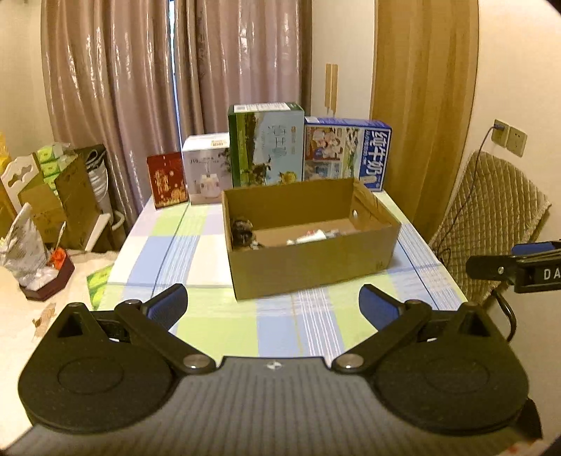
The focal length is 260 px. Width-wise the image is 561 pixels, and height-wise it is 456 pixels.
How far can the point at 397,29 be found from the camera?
613 millimetres

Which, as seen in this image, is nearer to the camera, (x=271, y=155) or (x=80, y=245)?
(x=271, y=155)

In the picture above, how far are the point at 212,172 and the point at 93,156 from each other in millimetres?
1137

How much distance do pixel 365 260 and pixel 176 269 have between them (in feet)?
1.345

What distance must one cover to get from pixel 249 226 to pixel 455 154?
0.943 meters

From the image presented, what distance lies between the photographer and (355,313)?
1.521 ft

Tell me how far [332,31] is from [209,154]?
87.0cm

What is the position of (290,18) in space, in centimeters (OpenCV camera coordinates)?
(9.5, -120.2, 119.6)

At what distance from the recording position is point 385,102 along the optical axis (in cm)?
76.4

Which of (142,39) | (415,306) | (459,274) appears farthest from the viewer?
(142,39)

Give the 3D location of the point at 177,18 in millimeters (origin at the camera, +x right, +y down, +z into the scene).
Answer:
(-547, -1159, 1073)

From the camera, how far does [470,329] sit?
7.0 cm

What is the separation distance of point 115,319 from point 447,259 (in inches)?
47.44

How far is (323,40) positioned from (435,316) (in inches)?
54.84

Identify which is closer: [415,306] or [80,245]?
[415,306]

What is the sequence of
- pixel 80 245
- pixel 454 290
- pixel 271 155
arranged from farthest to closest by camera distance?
pixel 80 245, pixel 271 155, pixel 454 290

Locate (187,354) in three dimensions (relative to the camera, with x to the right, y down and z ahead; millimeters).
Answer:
(-23, 36, 62)

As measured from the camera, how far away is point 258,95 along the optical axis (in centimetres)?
146.1

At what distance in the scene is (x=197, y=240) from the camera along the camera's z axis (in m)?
0.647

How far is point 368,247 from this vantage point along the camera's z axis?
1.580 feet

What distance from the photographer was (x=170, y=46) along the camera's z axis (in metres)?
1.178

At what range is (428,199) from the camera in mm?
1023
